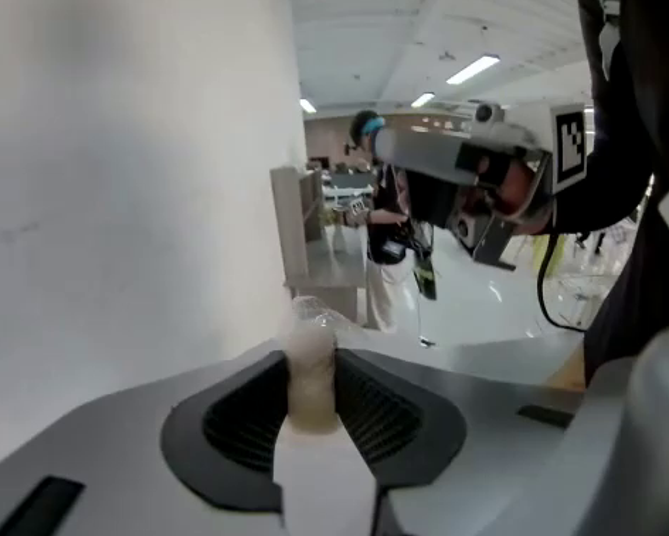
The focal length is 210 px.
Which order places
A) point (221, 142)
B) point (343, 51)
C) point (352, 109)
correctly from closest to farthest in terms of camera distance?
point (221, 142)
point (343, 51)
point (352, 109)

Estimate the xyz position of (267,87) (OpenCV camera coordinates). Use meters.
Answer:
(-0.325, -0.915, 0.833)

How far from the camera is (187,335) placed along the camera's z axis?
17.39 inches

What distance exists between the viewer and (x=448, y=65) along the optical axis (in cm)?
258.1

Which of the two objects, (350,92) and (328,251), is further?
(350,92)

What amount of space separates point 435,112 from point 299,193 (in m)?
6.55

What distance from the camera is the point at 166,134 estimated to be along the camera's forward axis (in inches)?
12.86

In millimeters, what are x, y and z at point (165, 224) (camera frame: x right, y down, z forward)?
(-356, -86, 365)

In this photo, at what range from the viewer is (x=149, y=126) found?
278 millimetres

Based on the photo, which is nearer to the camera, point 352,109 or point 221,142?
point 221,142

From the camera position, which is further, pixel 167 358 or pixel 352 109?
pixel 352 109

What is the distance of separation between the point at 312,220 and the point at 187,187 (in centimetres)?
125.5

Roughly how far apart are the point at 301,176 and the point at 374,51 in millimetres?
3106

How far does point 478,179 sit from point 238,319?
2.455 feet

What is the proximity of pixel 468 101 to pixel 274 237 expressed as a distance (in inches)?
253.23

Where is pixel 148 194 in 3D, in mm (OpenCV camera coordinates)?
(-360, -136, 311)

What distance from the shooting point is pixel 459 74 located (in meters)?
2.27

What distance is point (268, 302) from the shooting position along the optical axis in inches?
37.97

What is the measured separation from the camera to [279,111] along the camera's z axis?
3.453 ft

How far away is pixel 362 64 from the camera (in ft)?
8.95

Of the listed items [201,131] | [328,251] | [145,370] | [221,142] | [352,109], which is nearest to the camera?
[145,370]

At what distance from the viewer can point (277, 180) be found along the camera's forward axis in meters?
0.96

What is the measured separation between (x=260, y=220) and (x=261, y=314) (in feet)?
1.33
